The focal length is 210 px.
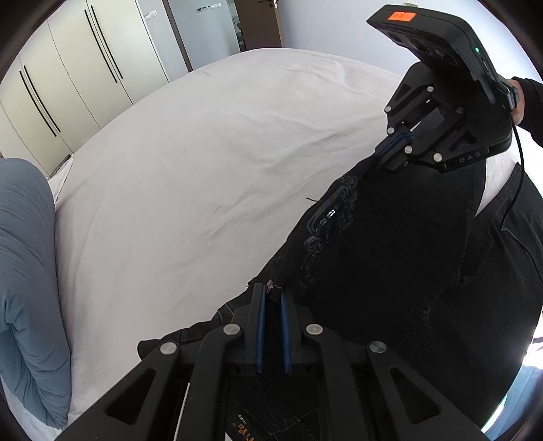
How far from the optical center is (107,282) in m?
0.277

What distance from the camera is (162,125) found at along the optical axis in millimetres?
515

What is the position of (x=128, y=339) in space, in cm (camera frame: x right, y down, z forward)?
(-21.3, 15.9, 22.6)

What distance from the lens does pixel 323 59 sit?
0.606 meters

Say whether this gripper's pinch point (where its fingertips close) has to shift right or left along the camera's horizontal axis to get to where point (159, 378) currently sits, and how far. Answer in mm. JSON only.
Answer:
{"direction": "left", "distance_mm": 39}

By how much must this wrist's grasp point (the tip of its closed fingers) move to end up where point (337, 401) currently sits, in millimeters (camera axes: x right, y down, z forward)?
(19, 14, -88)

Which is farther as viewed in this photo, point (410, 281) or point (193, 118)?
point (193, 118)

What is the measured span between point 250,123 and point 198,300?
14.40 inches

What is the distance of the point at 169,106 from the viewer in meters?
0.595

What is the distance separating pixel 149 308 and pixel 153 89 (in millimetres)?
2330

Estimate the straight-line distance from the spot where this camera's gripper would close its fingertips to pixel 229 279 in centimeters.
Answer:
13.0

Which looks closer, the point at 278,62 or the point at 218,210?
the point at 218,210

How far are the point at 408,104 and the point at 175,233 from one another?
1.118ft

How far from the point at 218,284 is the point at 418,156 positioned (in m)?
0.260

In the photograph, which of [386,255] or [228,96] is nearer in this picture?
[386,255]

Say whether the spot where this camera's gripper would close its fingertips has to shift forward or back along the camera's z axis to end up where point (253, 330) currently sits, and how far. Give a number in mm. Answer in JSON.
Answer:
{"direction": "back", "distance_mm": 48}

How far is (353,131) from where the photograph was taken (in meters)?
0.352

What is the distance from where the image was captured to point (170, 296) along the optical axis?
0.249 meters

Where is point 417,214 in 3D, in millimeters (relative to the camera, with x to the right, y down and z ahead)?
(207, -26, 241)

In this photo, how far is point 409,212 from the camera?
24.5 cm

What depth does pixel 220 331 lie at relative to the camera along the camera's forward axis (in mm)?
78

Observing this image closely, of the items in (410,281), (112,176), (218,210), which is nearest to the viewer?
(410,281)

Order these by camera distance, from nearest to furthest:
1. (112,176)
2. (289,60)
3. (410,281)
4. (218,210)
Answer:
(410,281)
(218,210)
(112,176)
(289,60)

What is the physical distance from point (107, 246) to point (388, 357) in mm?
450

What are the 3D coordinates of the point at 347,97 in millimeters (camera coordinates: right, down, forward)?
(192, -342, 420)

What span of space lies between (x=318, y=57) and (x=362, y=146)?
0.662 m

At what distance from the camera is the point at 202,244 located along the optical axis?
279 millimetres
